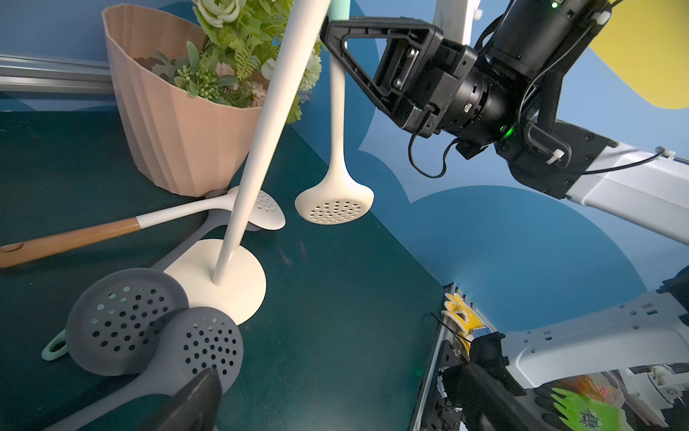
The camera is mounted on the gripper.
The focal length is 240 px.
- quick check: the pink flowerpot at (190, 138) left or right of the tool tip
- Left.
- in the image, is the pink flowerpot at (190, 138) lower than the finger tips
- No.
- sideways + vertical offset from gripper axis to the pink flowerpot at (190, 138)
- 7.6 inches to the left, then 1.9 inches up.
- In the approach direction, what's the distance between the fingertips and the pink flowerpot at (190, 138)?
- 10.5 inches.
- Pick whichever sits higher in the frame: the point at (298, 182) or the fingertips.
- The point at (298, 182).
